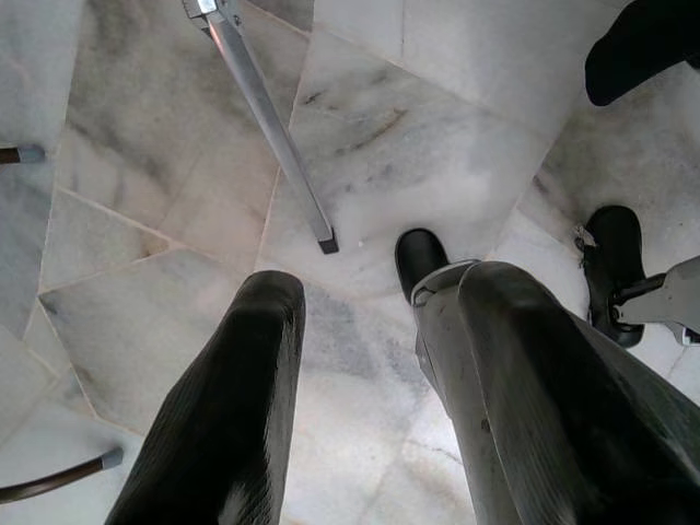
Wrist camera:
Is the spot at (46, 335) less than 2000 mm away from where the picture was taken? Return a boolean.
True

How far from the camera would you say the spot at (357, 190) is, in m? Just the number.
0.614

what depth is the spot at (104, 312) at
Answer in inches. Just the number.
25.9

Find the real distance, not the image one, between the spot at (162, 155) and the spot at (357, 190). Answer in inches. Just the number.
11.1

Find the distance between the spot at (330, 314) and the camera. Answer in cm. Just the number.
63.8

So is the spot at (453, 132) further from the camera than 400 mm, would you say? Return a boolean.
True

